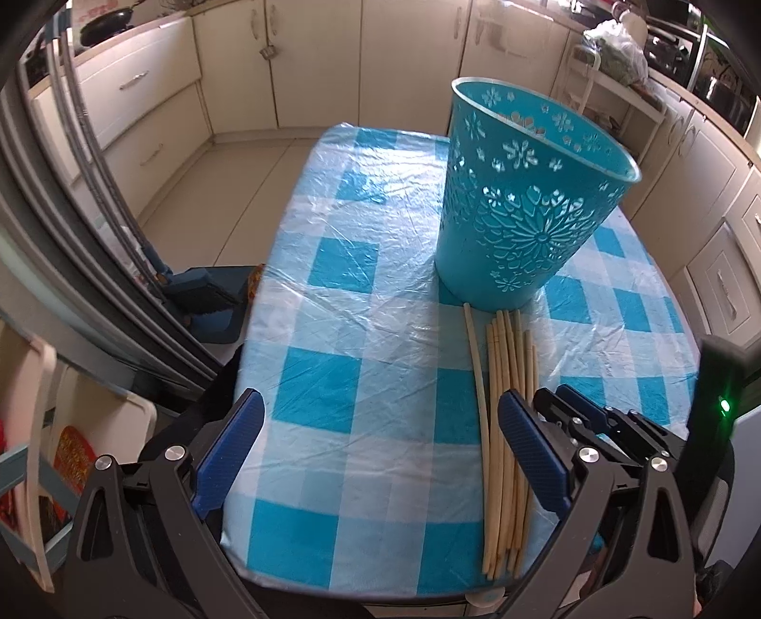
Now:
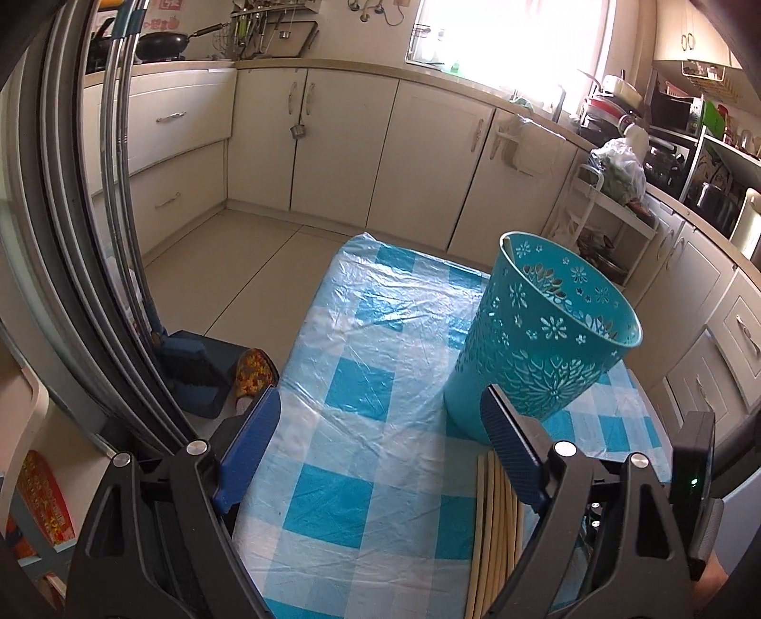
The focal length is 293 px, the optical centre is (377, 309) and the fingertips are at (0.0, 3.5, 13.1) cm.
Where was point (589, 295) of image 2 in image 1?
[577, 144]
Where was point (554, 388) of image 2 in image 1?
[542, 232]
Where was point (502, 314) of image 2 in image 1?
[464, 150]
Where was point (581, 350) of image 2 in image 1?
[559, 178]
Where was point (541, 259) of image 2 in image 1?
[516, 108]
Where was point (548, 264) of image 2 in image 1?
[525, 113]
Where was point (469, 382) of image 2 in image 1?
[451, 238]
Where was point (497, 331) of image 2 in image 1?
[464, 171]
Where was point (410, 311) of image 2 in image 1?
[394, 185]
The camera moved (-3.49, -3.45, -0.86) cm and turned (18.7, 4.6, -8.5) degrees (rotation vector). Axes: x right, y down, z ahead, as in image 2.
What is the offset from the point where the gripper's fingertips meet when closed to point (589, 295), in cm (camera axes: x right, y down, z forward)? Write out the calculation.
Same point in image 1: (577, 144)
Lens distortion: too large to triangulate
Estimated depth ≈ 21.7 cm
Right of the camera ≈ 19.5 cm
Down from the camera ≈ -1.3 cm
From the fingertips = (right, down, depth) - fingertips = (19.5, -1.3, 21.7) - (0.0, 3.5, 13.1) = (19.5, -4.8, 8.6) cm
Would closing now pinch that exact spot? no
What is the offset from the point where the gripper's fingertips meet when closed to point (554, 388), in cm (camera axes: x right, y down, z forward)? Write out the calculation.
Same point in image 1: (542, 232)
Lens distortion: too large to triangulate
Estimated depth ≈ 16.8 cm
Right of the camera ≈ 12.1 cm
Down from the camera ≈ 5.4 cm
From the fingertips = (right, down, depth) - fingertips = (12.1, 5.4, 16.8) - (0.0, 3.5, 13.1) = (12.1, 1.9, 3.7) cm
Would closing now pinch that exact spot? no
